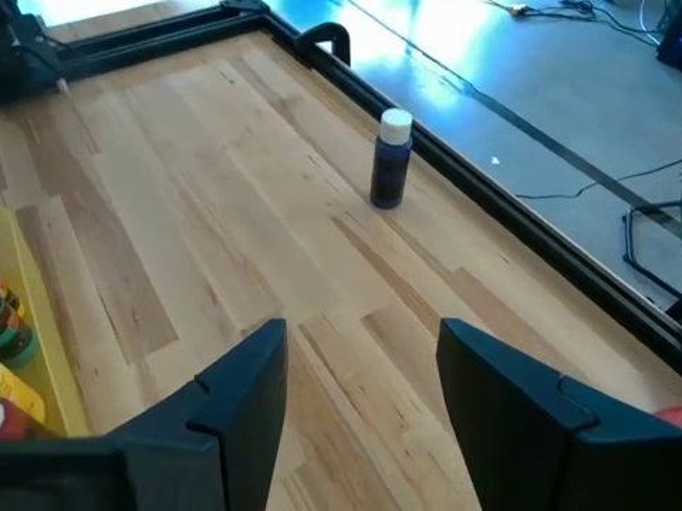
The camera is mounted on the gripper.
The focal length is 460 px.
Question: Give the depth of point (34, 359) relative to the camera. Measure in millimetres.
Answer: 342 mm.

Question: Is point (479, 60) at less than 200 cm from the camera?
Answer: No.

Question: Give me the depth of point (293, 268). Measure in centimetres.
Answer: 42.0 cm.

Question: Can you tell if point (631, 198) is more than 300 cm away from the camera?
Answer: No.

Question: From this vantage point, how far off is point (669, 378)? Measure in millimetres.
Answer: 363 mm.

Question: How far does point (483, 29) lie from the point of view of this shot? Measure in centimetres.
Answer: 261.9 cm.

